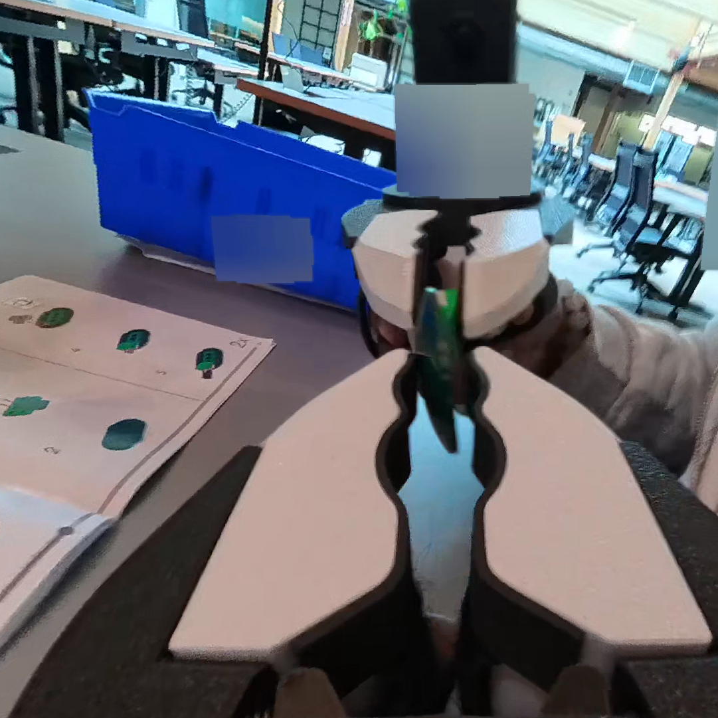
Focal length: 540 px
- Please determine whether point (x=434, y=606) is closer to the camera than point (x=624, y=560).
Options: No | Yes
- No
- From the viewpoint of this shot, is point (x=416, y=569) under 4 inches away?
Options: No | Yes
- No
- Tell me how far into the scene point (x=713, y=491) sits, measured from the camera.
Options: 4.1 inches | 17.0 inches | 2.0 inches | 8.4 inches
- 8.4 inches
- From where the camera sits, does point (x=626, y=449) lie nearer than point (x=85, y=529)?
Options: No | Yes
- Yes
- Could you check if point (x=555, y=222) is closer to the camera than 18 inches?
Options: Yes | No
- Yes
